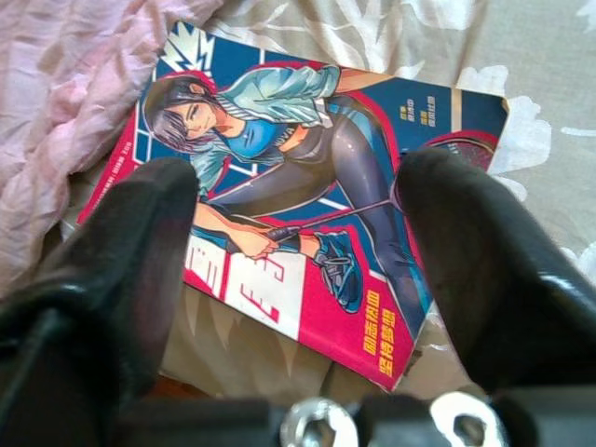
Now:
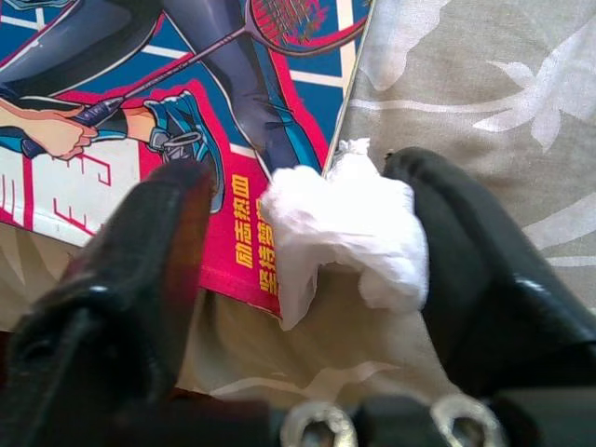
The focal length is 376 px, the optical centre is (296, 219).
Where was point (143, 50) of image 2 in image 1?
[319, 200]
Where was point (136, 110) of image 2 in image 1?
[308, 236]
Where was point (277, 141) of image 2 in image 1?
[402, 274]
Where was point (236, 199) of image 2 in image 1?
[368, 306]
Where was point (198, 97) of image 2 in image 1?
[352, 236]
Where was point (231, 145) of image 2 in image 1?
[370, 271]
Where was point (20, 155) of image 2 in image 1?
[224, 251]
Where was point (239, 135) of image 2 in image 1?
[377, 265]
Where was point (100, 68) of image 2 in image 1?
[288, 206]
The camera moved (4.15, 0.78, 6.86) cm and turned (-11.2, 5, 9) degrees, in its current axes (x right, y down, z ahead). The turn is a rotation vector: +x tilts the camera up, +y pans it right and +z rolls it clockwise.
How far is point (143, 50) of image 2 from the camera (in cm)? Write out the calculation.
In image 1: (319, 200)
Lens distortion: small
Without the rotation = (319, 200) rotated by (11.2, -5, -9) degrees = (277, 124)
Shift in x = 277 − 143 = 134 px
Pixels from centre = 277 − 296 = -19 px
Depth = (focal length × move right − pixels from centre × move ahead) ÷ shift = (376 × 4.15 − (-19) × 6.86) ÷ 134 = (1560.4 − (-130.34)) ÷ 134 = 1690.74 ÷ 134 = 12.6 cm
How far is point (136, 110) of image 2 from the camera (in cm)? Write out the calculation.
In image 1: (308, 236)
Lens distortion: small
Without the rotation = (308, 236) rotated by (11.2, -5, -9) degrees = (272, 163)
Shift in x = 272 − 136 = 136 px
Pixels from centre = 272 − 296 = -24 px
Depth = (focal length × move right − pixels from centre × move ahead) ÷ shift = (376 × 4.15 − (-24) × 6.86) ÷ 136 = (1560.4 − (-164.64)) ÷ 136 = 1725.04 ÷ 136 = 12.7 cm
